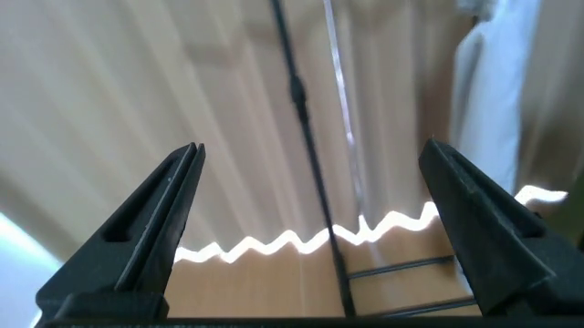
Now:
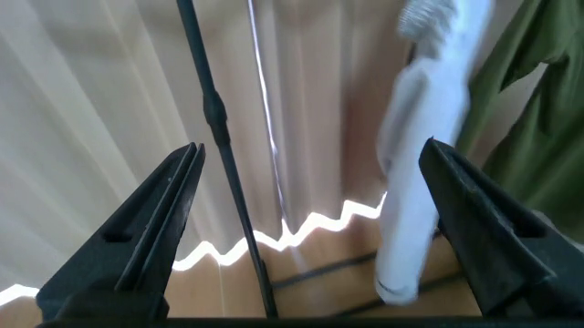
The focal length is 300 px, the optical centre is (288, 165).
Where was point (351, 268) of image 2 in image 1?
[432, 266]
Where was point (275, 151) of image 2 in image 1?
[352, 143]
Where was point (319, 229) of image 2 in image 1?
[398, 227]
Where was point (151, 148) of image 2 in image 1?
[248, 140]
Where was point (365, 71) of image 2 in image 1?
[439, 65]
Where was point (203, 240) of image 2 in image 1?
[287, 229]
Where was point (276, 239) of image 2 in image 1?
[354, 233]
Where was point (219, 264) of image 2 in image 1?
[299, 252]
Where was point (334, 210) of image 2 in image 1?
[414, 211]
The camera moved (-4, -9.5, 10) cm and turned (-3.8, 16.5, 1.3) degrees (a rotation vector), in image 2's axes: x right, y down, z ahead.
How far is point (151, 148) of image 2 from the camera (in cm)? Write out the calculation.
Same point in image 1: (248, 140)
Lens distortion: small
Without the rotation = (248, 140) rotated by (3.8, -16.5, -1.3) degrees = (152, 119)
Disparity in y = 119 - 148 = -29 px
Pixels from centre = 119 - 165 = -46 px
Depth = (focal length * move down - pixels from centre * move ahead) / disparity = (300 * (-9.5) - (-46) * 10) / (-29) = (-2850 - (-460)) / (-29) = -2390 / (-29) = 82.4 cm
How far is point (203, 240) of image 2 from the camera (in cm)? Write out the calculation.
Same point in image 1: (287, 229)
Lens distortion: small
Without the rotation = (287, 229) rotated by (3.8, -16.5, -1.3) degrees = (200, 212)
Disparity in y = 212 - 240 = -28 px
Pixels from centre = 212 - 165 = 47 px
Depth = (focal length * move down - pixels from centre * move ahead) / disparity = (300 * (-9.5) - 47 * 10) / (-28) = (-2850 - 470) / (-28) = -3320 / (-28) = 118.6 cm
